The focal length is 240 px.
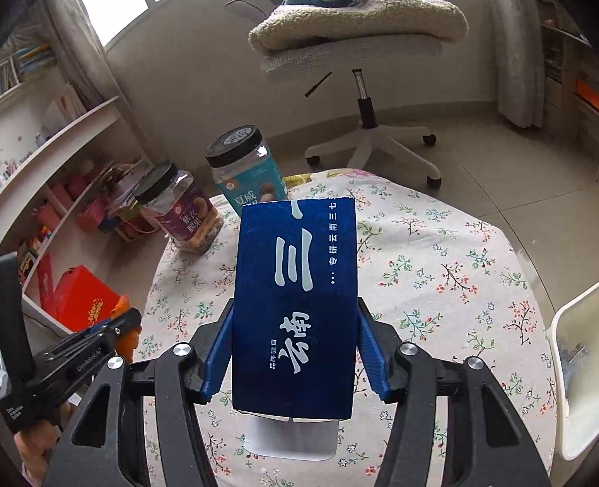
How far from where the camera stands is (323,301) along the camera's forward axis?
0.100m

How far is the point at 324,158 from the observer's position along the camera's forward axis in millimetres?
1021

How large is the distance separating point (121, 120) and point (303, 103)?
990 millimetres

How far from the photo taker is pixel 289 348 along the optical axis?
0.315ft

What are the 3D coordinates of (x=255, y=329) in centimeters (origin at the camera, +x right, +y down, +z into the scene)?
(-1.9, 3.8, 10.0)

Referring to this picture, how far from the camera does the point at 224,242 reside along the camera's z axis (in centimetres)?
42.0

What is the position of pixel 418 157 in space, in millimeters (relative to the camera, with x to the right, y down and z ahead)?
(389, -280, 677)

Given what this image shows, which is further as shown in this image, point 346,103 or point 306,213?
point 346,103

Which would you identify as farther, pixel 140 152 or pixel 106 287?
pixel 140 152

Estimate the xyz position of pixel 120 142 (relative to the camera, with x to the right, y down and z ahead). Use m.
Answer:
(-1.010, -0.573, 0.977)

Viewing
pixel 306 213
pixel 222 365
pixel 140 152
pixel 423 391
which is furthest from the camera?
pixel 140 152

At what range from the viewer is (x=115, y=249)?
117.0 cm

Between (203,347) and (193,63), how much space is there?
129.2 centimetres

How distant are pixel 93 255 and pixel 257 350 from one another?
1.488 m

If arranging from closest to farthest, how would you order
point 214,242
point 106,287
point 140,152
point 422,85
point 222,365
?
1. point 222,365
2. point 214,242
3. point 106,287
4. point 422,85
5. point 140,152

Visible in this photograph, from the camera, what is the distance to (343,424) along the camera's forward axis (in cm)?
18.6

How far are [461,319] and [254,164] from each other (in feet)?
1.109

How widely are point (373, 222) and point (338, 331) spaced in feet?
0.862

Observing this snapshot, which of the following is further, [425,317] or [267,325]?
[425,317]

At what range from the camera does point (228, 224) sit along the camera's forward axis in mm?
456

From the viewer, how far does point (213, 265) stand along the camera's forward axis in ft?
1.284

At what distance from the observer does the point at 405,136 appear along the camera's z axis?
81.3cm

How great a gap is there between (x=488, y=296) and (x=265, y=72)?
0.629m
